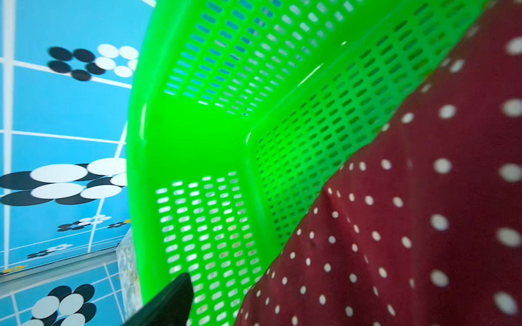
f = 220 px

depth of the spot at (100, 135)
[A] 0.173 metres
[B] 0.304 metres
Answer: B
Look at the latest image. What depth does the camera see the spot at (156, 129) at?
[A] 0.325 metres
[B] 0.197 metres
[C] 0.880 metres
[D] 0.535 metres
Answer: B
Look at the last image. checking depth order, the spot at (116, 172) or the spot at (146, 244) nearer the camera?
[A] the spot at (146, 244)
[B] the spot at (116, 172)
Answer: A
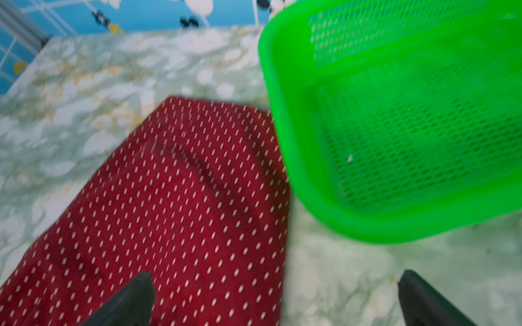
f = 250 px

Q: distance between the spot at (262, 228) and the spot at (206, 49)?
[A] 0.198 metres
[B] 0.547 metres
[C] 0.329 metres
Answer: C
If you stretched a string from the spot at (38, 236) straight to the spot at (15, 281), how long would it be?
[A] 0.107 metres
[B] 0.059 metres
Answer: B
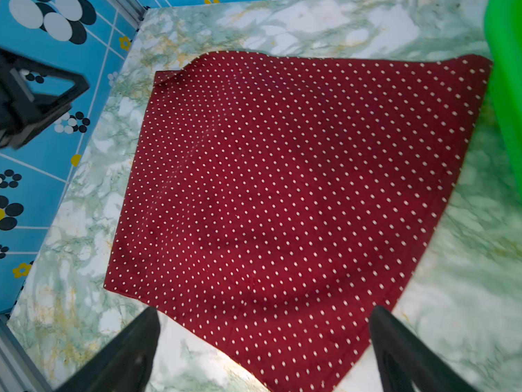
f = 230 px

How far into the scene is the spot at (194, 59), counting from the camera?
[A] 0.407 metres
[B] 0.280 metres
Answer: A
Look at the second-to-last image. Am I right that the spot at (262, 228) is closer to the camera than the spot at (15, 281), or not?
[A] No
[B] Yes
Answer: B
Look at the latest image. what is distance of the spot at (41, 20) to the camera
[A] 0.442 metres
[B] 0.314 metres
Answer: A
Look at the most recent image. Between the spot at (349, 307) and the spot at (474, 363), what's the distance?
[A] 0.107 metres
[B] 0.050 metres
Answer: A
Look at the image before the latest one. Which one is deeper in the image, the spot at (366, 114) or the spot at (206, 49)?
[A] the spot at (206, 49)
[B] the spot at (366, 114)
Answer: A
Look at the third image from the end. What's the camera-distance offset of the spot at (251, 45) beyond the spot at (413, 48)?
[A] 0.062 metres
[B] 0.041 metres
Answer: B
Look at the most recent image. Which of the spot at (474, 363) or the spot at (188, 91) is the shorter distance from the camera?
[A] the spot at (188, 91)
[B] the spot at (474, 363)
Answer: B
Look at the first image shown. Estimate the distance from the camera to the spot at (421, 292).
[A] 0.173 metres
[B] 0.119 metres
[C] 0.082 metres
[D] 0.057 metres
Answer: D
